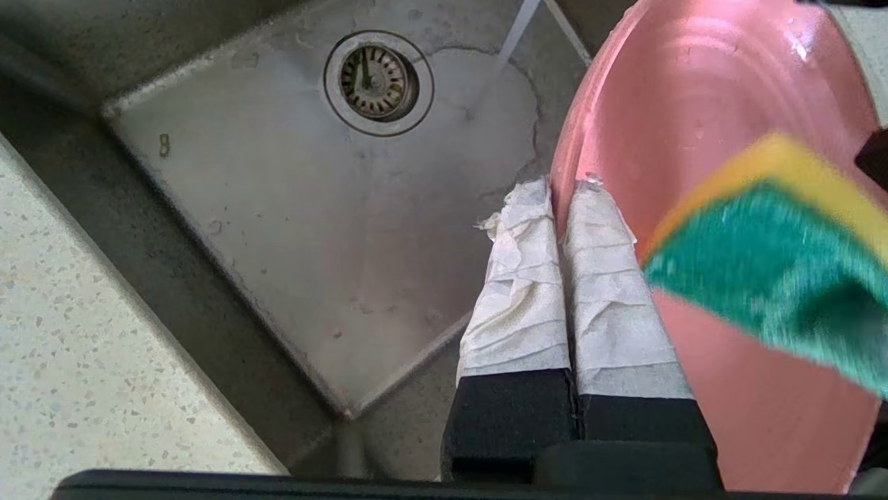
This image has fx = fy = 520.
- the drain strainer located at (379, 82) width: 11.7 cm.
- sensor-to-drain strainer located at (379, 82) distance: 57.1 cm.
